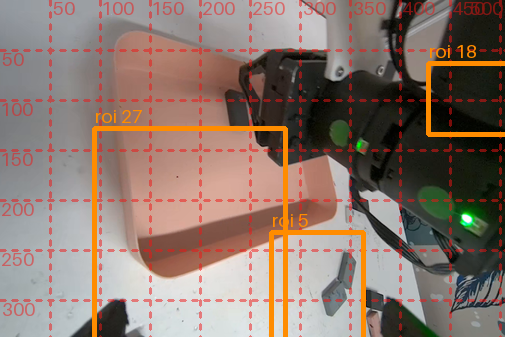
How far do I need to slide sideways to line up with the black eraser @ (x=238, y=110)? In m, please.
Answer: Left 0.016 meters
